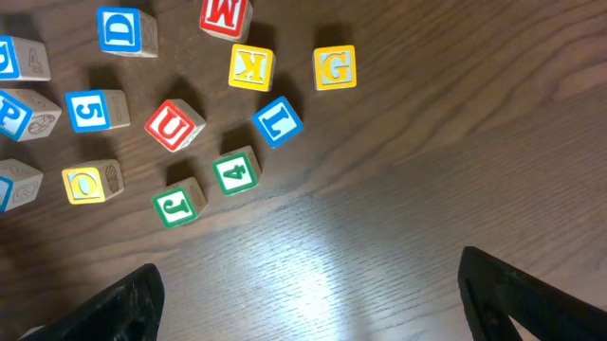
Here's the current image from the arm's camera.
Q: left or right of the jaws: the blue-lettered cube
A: Left
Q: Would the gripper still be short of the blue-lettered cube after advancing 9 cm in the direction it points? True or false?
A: True
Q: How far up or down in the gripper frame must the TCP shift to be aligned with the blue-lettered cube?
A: 0.6 cm up
